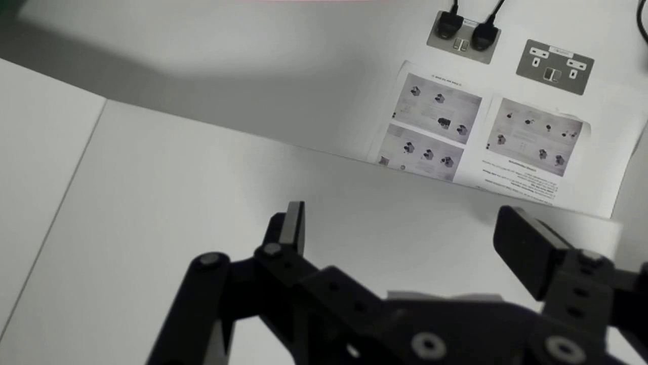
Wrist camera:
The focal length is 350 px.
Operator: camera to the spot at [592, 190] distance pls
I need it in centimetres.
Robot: approximately 72.3 cm
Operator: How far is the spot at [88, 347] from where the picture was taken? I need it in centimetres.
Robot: approximately 45.2 cm
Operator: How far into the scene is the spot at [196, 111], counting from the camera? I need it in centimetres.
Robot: approximately 80.0 cm
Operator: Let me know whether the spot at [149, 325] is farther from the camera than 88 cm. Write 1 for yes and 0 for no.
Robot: 0
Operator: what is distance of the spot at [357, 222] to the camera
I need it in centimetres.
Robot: approximately 44.9 cm
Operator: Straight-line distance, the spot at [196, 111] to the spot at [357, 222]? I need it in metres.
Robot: approximately 0.529 m
